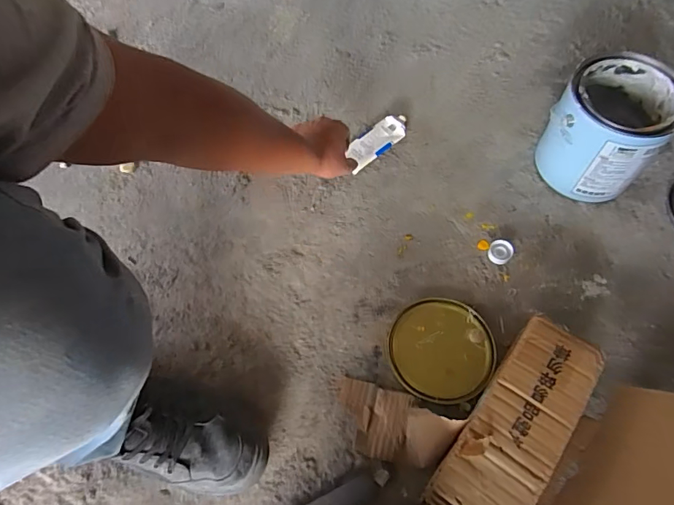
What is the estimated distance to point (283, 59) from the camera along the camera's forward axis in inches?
35.31

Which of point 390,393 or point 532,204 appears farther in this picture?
point 532,204

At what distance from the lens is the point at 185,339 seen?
2.134 ft

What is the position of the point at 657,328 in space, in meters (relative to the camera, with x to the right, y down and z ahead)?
(0.450, 0.106, 0.614)

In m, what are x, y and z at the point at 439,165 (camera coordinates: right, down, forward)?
(0.173, -0.146, 0.755)

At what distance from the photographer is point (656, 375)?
0.58 meters

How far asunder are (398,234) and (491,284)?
157mm

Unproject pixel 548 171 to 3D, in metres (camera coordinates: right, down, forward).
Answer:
(0.336, -0.128, 0.704)

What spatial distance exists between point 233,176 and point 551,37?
67.6cm

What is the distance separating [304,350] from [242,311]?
4.31 inches

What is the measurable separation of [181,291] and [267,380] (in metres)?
0.19

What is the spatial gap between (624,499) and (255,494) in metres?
0.41

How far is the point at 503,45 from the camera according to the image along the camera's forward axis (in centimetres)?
87.4

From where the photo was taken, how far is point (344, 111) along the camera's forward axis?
0.82 m

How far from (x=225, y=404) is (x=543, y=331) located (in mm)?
394

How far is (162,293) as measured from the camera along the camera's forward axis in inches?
27.20

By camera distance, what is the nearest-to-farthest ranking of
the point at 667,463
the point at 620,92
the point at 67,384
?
the point at 67,384
the point at 667,463
the point at 620,92

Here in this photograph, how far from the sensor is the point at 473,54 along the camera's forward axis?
864 mm

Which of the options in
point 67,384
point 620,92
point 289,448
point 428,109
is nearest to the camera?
point 67,384

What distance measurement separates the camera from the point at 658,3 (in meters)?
0.90

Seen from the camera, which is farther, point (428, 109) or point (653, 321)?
point (428, 109)

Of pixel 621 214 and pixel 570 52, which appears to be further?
pixel 570 52

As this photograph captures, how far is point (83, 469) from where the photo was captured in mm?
583
